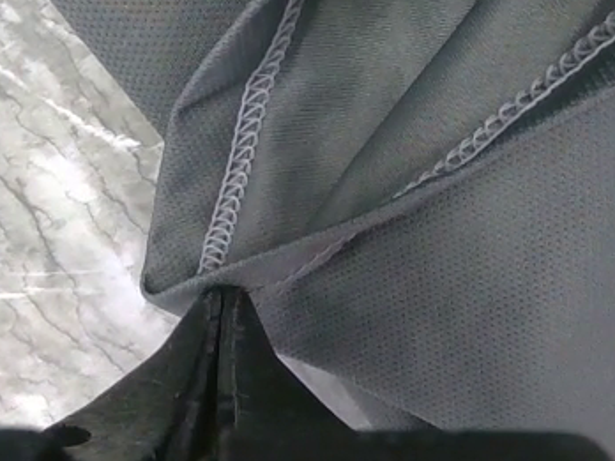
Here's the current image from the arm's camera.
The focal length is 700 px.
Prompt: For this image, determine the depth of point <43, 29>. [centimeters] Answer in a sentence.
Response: Point <43, 29> sits about 13.9 cm away.

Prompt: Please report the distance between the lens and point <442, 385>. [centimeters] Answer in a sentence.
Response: It's 15.2 cm away.

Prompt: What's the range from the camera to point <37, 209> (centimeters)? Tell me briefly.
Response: About 15.7 cm.

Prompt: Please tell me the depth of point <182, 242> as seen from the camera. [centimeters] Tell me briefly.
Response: Roughly 15.2 cm.

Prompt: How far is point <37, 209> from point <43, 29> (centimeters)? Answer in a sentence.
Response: That's roughly 4.2 cm.

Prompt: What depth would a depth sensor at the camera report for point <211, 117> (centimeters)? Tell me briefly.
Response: Somewhere near 13.9 cm.

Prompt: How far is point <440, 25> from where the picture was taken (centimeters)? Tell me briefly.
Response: Somewhere near 13.3 cm.

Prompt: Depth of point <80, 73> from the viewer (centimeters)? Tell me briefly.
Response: 14.3 cm or so.

